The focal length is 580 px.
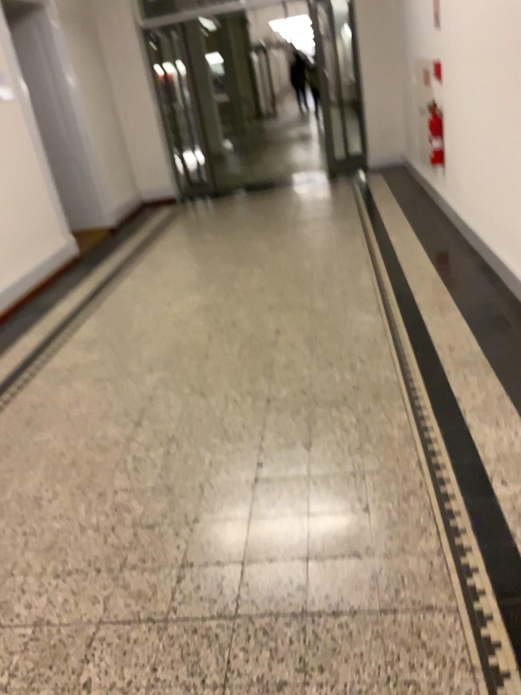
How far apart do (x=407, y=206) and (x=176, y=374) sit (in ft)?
9.38

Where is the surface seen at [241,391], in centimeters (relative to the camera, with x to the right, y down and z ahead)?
(-8, 24, 278)

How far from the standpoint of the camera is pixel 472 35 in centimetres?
350

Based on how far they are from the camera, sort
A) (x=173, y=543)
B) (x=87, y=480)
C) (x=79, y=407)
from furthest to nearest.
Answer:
(x=79, y=407) > (x=87, y=480) > (x=173, y=543)

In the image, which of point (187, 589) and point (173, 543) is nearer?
point (187, 589)

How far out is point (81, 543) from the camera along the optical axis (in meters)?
2.01

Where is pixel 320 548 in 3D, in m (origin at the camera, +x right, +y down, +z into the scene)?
(0.19, 0.64, 1.77)

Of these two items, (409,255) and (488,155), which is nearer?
(488,155)

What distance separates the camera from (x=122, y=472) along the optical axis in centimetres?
232

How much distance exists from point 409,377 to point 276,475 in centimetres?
84

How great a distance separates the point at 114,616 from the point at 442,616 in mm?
923

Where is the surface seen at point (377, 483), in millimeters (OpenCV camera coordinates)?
(402, 488, 1982)

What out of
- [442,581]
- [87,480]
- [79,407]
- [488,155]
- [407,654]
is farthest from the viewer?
[488,155]

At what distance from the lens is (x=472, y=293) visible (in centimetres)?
345

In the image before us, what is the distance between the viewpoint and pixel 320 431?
2363 millimetres

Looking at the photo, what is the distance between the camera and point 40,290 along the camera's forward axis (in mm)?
4977

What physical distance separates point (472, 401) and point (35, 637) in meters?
1.72

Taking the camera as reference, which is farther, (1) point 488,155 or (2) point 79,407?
(1) point 488,155

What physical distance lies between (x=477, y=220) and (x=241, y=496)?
8.90ft

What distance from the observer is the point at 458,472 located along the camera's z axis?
2014mm

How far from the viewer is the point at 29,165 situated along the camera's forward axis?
16.3 ft

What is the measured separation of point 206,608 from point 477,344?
198 centimetres

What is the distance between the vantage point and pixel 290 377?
2.83 m
